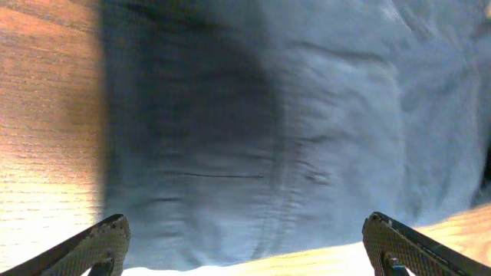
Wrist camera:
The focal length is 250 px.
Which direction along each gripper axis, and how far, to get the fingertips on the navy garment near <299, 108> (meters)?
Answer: 0.045 to the right, 0.003 up and 0.129 forward
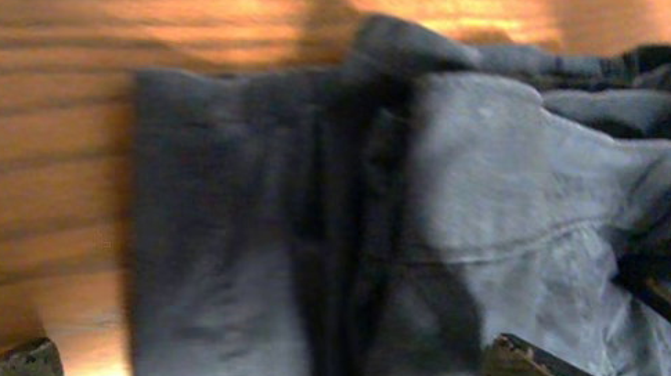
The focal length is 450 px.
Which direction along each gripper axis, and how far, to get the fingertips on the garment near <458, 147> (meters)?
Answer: 0.051 to the right, 0.032 up and 0.046 forward
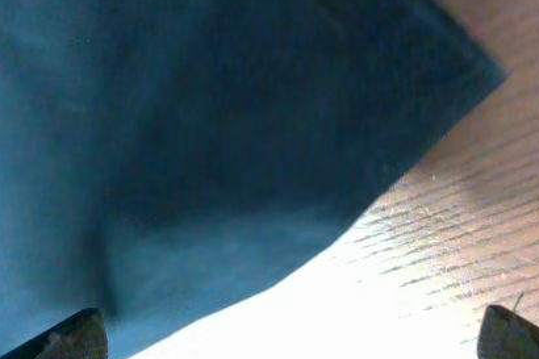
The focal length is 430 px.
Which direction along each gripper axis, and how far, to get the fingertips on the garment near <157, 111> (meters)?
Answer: 0.039 to the left, 0.040 up and 0.049 forward
